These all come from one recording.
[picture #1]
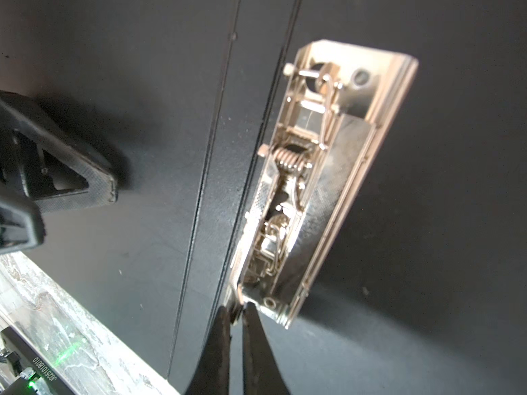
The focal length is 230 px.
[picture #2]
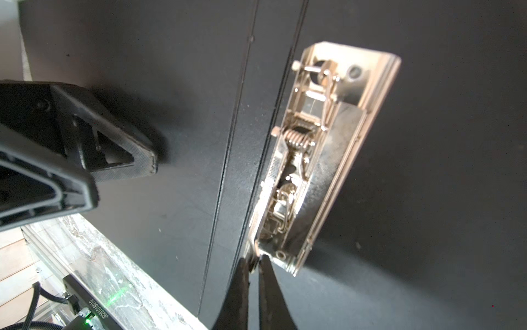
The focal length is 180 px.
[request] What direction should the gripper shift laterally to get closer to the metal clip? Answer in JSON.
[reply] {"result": "right"}
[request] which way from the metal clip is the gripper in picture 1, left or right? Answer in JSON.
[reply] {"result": "left"}
